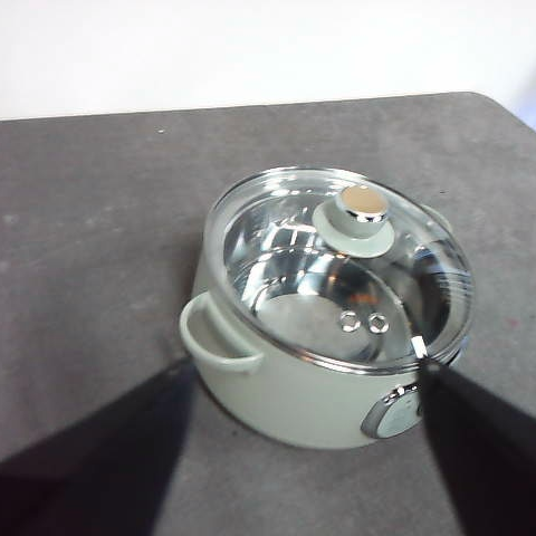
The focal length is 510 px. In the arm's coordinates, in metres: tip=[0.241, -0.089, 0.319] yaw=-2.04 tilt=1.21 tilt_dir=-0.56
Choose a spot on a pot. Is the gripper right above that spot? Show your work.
Pot: pixel (276, 391)
Going straight down, the gripper lands: below the picture
Gap right in the picture ≈ 0.023 m
Gap up in the picture ≈ 0.140 m
Picture right, in the arm's axes = (cos(yaw), sin(yaw)) = (cos(-2.04), sin(-2.04)) = (-0.452, -0.892)
Picture up, in the arm's axes = (-sin(yaw), cos(yaw)) = (0.892, -0.452)
Move = gap right × picture right + gap up × picture up = 0.023 × (-0.452, -0.892) + 0.140 × (0.892, -0.452) = (0.114, -0.084) m
Goal = tip + move = (0.241, -0.089) + (0.114, -0.084) = (0.355, -0.173) m
Distance to move = √(0.114² + (-0.084)²) = 0.142 m
Lined up (within 0.02 m)? 0.142 ≥ 0.02, so no
